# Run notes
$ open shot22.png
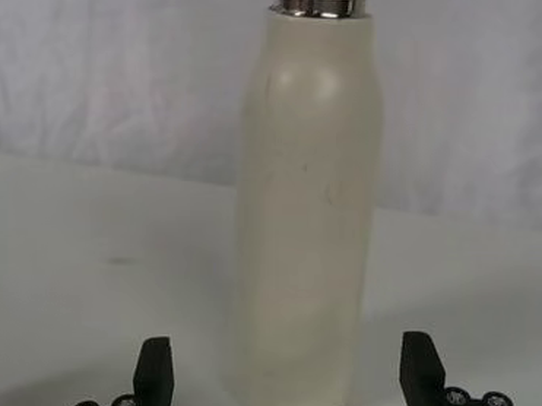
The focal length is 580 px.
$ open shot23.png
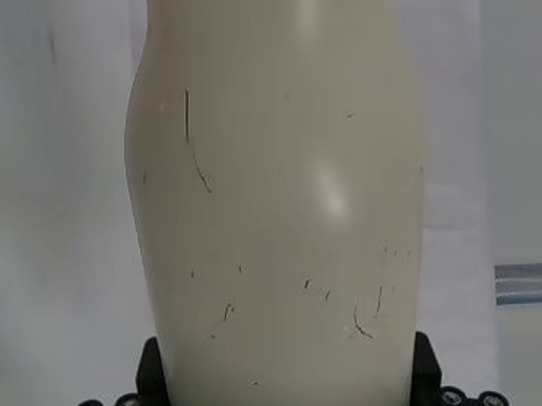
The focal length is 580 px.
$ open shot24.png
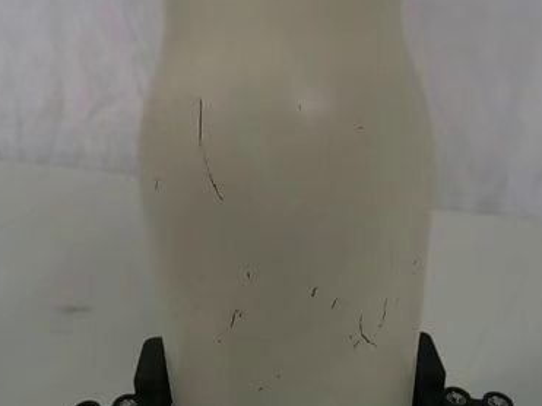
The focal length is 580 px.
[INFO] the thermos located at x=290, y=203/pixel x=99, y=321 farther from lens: Pixel x=99, y=321.
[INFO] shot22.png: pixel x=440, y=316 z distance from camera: 401 mm.
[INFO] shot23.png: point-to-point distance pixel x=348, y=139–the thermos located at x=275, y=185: 16 mm.
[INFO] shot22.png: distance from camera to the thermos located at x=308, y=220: 247 mm.
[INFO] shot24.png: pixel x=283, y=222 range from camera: 110 mm.
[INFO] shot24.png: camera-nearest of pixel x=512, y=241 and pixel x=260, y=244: Pixel x=260, y=244.
